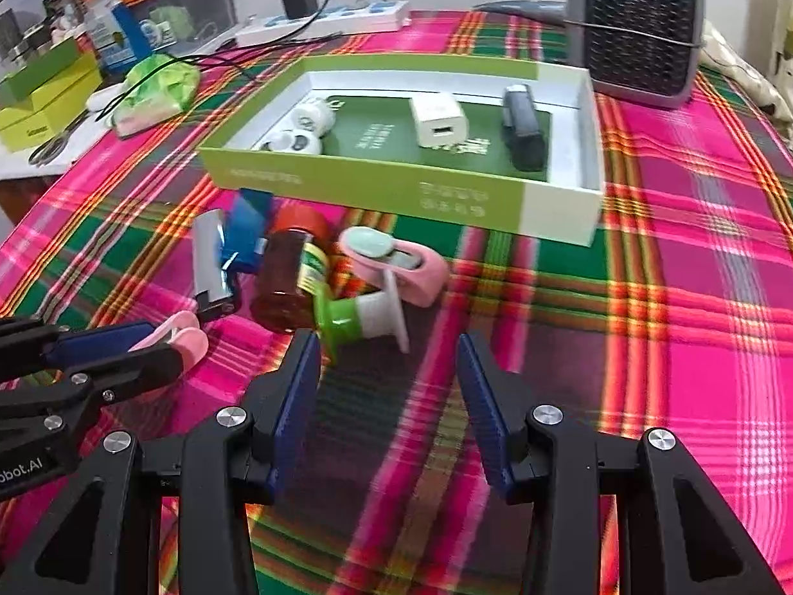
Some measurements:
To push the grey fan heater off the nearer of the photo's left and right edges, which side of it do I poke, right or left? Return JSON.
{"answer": "left"}
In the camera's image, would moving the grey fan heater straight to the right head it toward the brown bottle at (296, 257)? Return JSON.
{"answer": "no"}
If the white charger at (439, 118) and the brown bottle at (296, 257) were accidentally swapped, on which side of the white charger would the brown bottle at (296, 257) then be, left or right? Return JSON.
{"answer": "right"}
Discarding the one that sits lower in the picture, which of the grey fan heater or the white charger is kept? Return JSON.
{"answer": "the grey fan heater"}
